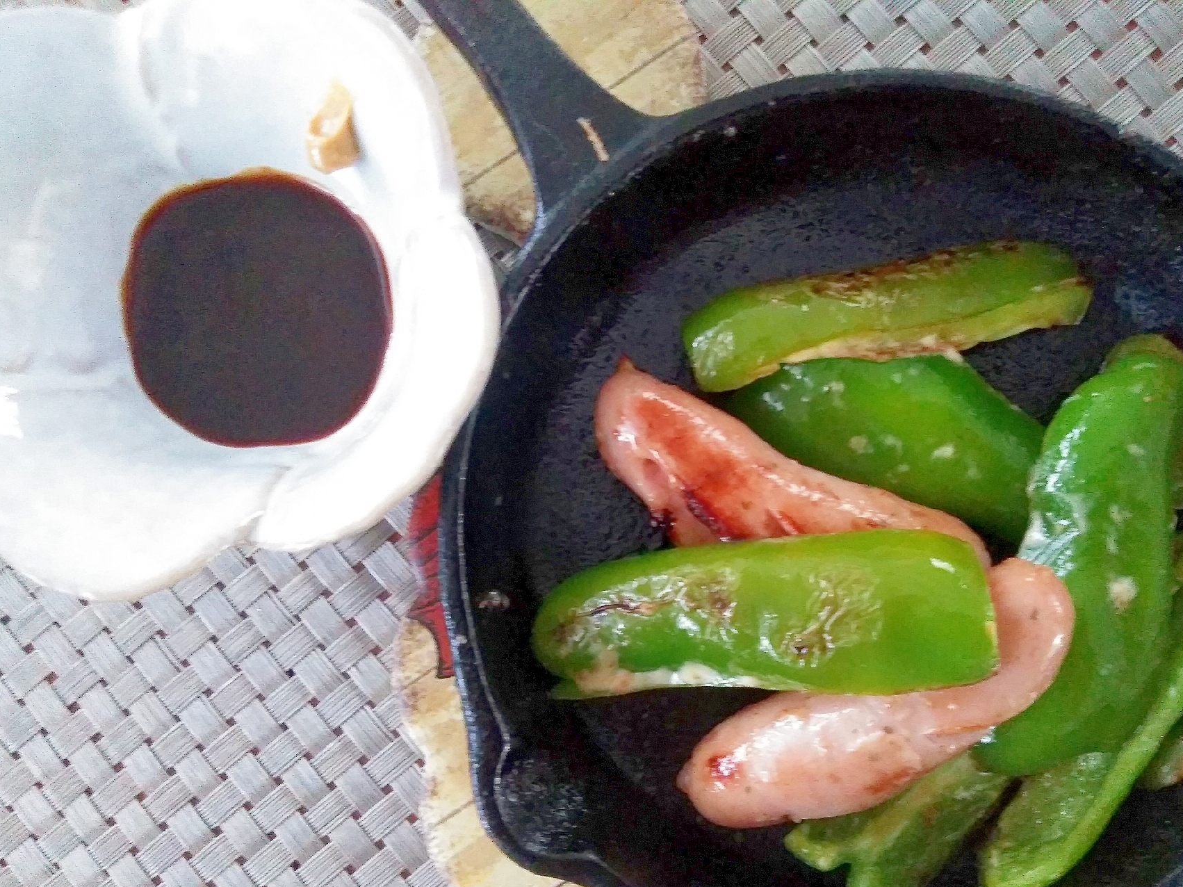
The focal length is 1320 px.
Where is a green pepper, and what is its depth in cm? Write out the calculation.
Position in the image: (777, 616)
Edge pixels: (535, 625), (989, 608)
Size in pixels = √((989 - 535)² + (625 - 608)²) = 454 px
Actual size ≈ 7.9 cm
Distance = focal length · actual size / size in pixels = 1320 · 7.9 / 454 = 23.0 cm
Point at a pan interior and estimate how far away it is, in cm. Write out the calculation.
Position in the image: (824, 225)
Edge pixels: (546, 864), (1164, 169)
Size in pixels = √((1164 - 546)² + (864 - 169)²) = 930 px
Actual size ≈ 18.1 cm
Distance = focal length · actual size / size in pixels = 1320 · 18.1 / 930 = 25.7 cm
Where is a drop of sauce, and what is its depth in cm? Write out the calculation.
Position in the image: (256, 308)
Edge pixels: (184, 189), (329, 434)
Size in pixels = √((329 - 184)² + (434 - 189)²) = 285 px
Actual size ≈ 4.8 cm
Distance = focal length · actual size / size in pixels = 1320 · 4.8 / 285 = 22.2 cm
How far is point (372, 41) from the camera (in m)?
0.186
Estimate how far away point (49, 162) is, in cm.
20.3
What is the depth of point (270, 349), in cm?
22.7
